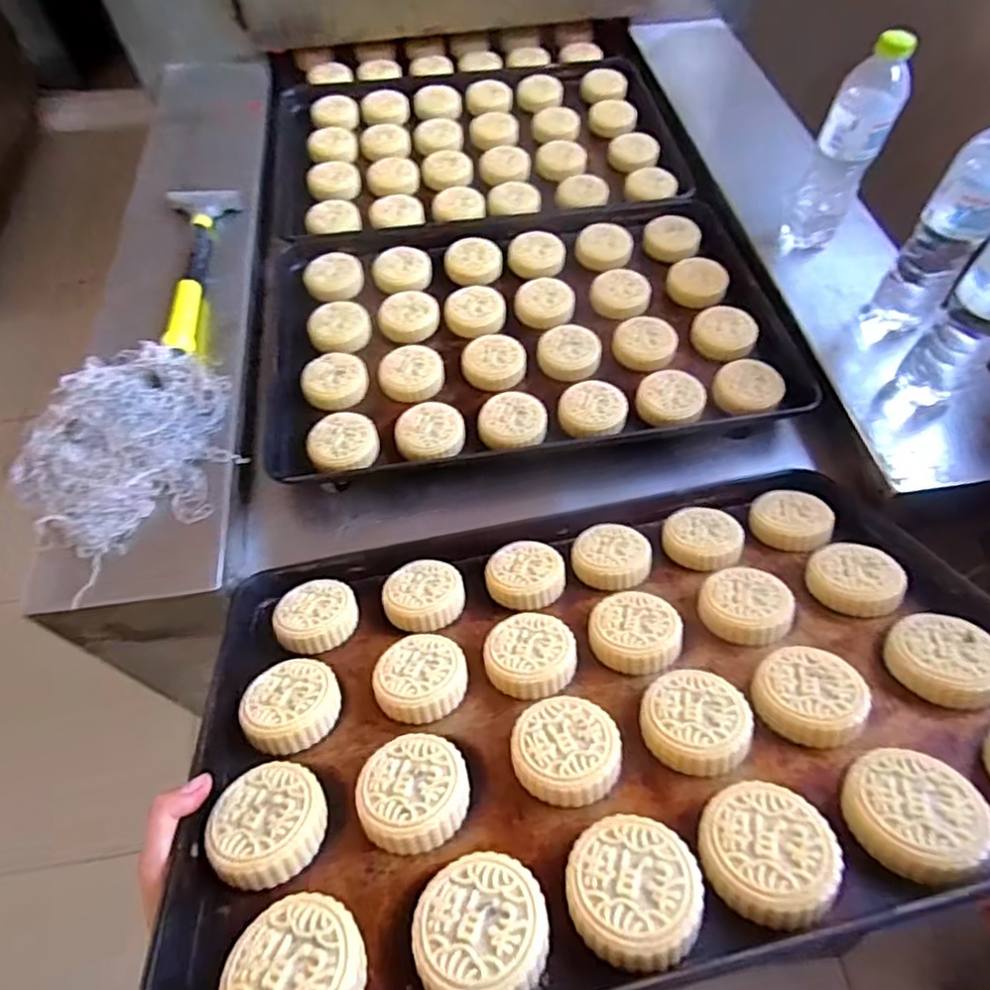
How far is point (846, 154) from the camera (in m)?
0.69
